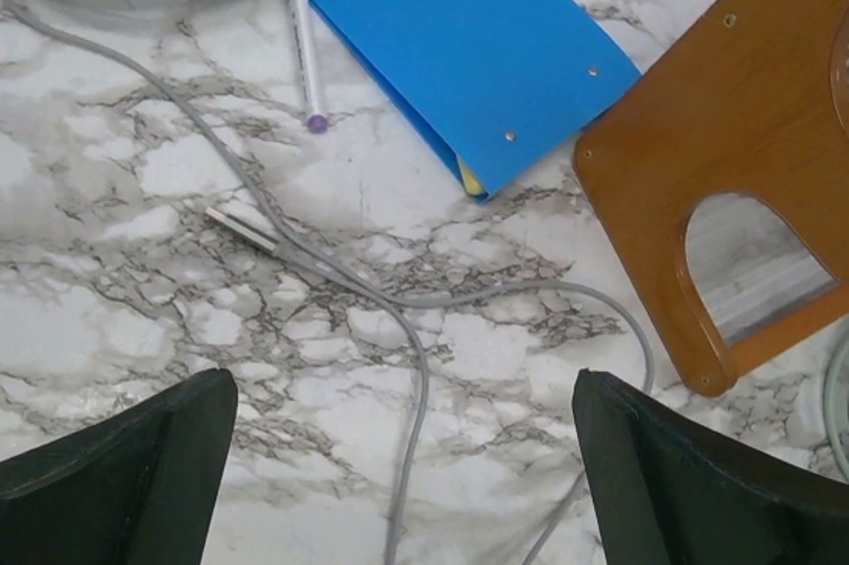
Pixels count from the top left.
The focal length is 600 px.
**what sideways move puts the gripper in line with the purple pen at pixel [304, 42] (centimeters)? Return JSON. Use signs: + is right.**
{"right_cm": -7}

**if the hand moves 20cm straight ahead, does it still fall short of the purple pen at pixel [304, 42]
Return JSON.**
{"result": true}

